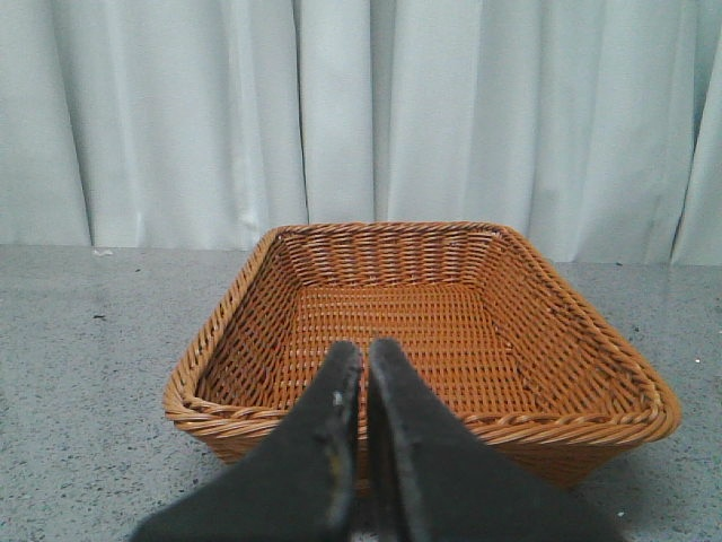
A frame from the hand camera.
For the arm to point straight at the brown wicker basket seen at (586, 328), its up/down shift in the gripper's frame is 9.3 cm down.
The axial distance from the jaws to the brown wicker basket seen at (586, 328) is 20.3 cm.
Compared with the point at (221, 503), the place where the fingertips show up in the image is higher.
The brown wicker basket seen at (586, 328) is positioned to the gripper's right.
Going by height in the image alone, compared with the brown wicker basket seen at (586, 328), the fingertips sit lower.
